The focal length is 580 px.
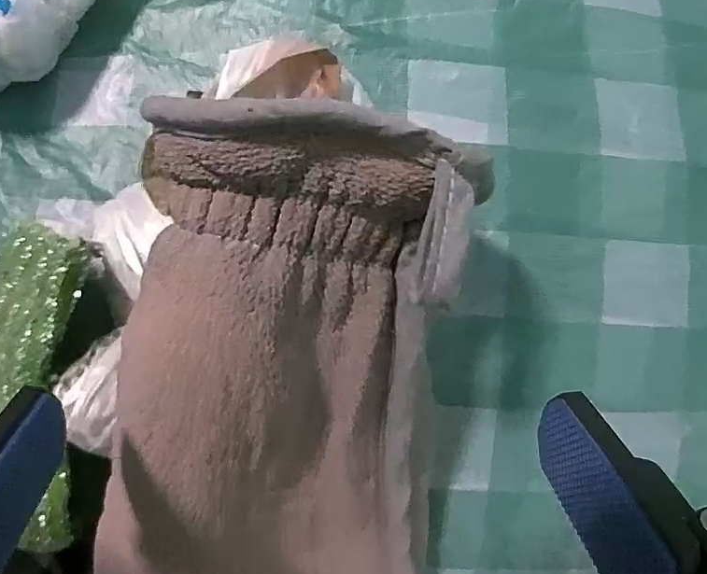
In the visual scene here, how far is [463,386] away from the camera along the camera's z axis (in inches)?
7.36

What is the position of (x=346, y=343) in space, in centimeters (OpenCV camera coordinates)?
(-0.1, 1.3, 13.2)

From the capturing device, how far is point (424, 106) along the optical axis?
7.63 inches

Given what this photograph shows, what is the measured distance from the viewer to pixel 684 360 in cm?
18.2

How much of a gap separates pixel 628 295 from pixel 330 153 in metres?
0.126

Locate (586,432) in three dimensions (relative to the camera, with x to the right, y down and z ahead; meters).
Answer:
(0.042, 0.026, 0.095)

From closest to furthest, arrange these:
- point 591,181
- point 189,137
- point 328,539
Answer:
1. point 189,137
2. point 328,539
3. point 591,181

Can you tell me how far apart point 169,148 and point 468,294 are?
10.9cm

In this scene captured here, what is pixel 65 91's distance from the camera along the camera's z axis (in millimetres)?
202

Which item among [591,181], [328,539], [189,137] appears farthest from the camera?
[591,181]

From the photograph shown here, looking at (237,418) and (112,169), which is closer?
(237,418)

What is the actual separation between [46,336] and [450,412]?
128 mm

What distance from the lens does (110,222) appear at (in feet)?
0.520

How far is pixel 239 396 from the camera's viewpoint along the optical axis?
0.394 feet

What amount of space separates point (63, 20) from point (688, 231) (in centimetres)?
24.6

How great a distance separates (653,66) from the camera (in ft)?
0.621

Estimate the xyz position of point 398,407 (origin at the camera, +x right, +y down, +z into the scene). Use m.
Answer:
(0.012, 0.030, 0.143)

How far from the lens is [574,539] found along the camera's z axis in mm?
180

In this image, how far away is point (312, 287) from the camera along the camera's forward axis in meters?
0.123

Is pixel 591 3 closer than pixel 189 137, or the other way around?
pixel 189 137

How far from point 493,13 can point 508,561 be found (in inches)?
7.78

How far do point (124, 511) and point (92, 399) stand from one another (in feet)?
0.109

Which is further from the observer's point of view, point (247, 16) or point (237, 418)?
point (247, 16)
